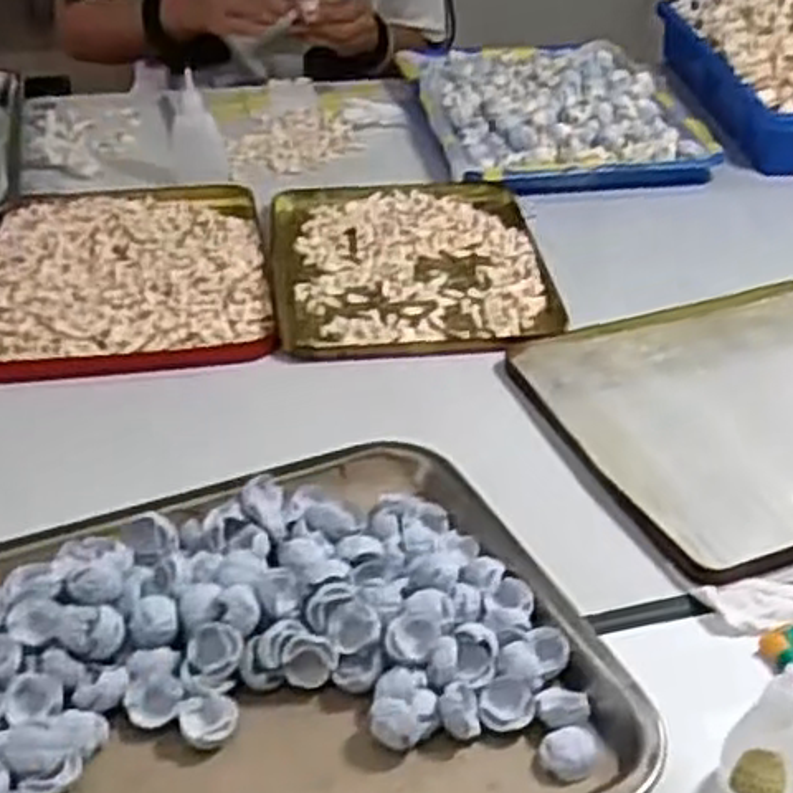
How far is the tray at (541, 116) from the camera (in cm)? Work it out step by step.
Edges: (398, 59), (720, 161)
Physical size ~ 33.7 cm
Size in the image = sqrt((720 - 398)**2 + (161 - 59)**2) = 338 px
Focal length ~ 1070 px
Distance = focal length * physical size / size in the image = 1070 * 33.7 / 338 = 106.7 cm
